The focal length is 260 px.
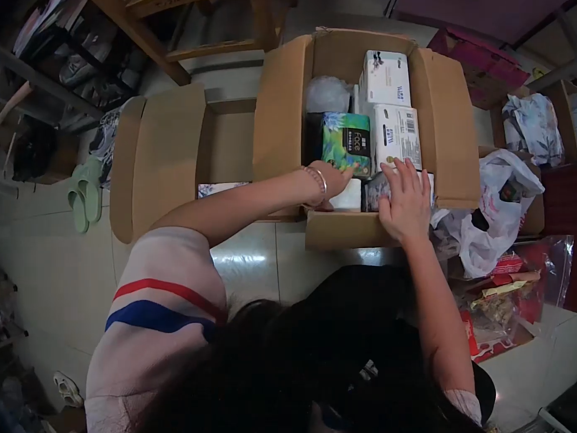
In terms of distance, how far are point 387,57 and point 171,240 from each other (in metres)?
0.52

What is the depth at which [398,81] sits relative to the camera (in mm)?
436

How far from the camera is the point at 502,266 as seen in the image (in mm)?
401

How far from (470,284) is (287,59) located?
2.045 feet

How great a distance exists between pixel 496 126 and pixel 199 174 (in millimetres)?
904

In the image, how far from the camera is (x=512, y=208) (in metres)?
0.45

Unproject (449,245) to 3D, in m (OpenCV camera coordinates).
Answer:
(0.316, 0.058, 0.436)

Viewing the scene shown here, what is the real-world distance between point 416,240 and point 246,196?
0.26 m

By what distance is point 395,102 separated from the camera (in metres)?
0.43

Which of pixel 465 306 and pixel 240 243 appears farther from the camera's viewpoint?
pixel 240 243

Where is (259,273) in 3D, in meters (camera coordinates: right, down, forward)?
(-0.081, 0.152, 0.685)

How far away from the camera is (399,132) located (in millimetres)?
431

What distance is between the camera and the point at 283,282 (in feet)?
2.22

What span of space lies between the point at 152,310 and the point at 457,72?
2.060 feet

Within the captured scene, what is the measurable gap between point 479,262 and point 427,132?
0.27m

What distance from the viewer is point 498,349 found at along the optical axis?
381 millimetres

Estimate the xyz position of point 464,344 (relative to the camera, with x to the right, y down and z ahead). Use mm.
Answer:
(201, 156, 225)

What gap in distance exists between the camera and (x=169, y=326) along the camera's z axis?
0.18m

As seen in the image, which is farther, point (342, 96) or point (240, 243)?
point (240, 243)

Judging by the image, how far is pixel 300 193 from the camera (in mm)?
342
